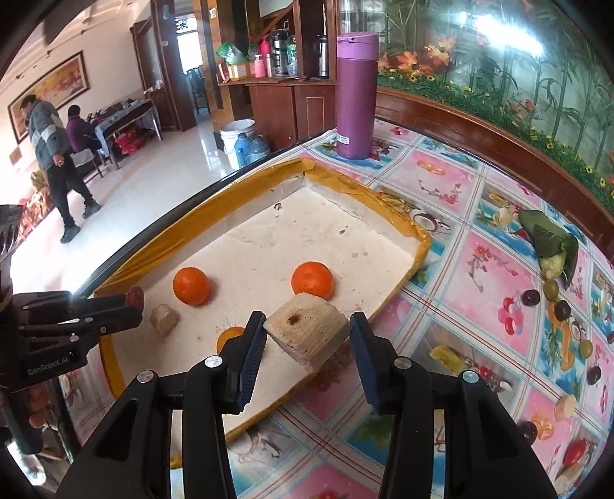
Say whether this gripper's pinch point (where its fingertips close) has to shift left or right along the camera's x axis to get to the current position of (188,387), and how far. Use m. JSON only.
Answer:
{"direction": "left", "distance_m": 0.039}

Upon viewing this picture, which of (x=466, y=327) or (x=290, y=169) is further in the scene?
(x=290, y=169)

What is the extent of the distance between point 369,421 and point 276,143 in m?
1.667

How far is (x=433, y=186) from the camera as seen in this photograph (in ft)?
1.046

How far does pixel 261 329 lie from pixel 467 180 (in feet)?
1.319

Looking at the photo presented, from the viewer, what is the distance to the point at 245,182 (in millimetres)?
248

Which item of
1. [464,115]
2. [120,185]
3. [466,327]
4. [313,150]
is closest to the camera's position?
[466,327]

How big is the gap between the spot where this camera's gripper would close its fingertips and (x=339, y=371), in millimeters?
70

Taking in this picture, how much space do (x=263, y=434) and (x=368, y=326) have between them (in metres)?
0.120

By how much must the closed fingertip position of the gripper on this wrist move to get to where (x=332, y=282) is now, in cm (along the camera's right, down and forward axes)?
(2.2, -1.5, 6.4)

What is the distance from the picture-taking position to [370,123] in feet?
1.072

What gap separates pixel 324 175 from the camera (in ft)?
0.861

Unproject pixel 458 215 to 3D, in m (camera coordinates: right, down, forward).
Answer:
(0.211, -0.056, 0.273)

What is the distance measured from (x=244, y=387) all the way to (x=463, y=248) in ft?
0.892

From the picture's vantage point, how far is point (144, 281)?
212 millimetres

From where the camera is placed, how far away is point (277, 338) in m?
0.100

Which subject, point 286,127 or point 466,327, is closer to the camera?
point 466,327

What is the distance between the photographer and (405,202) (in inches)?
11.42

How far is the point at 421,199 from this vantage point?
0.296m

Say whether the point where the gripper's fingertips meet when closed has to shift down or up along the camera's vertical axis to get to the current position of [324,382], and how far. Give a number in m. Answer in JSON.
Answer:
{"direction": "down", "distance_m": 0.060}

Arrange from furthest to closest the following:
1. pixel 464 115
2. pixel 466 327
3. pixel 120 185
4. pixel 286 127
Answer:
1. pixel 120 185
2. pixel 286 127
3. pixel 464 115
4. pixel 466 327

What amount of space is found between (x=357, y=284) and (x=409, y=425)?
0.168 meters

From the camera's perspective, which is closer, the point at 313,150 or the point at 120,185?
the point at 313,150

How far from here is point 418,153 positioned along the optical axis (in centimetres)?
37.2

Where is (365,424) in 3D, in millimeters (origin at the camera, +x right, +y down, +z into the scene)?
(44, 124, 137)

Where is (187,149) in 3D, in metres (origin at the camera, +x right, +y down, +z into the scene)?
(-1.424, -1.294, 2.383)

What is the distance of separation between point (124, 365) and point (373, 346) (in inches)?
8.49
